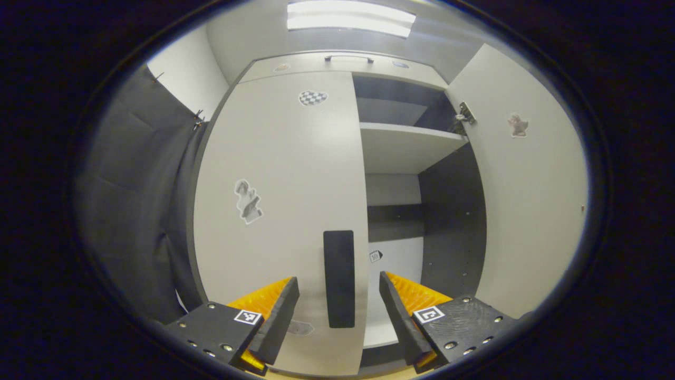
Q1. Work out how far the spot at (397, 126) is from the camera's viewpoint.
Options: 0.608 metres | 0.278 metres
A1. 0.278 metres

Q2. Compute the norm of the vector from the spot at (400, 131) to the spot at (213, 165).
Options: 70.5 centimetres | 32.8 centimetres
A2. 32.8 centimetres

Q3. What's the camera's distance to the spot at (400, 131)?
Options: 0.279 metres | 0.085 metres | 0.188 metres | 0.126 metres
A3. 0.279 metres

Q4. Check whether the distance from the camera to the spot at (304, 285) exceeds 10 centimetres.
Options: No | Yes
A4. Yes

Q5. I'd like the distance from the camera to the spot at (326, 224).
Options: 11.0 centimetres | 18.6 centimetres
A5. 18.6 centimetres

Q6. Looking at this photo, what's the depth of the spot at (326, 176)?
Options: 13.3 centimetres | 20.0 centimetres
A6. 20.0 centimetres

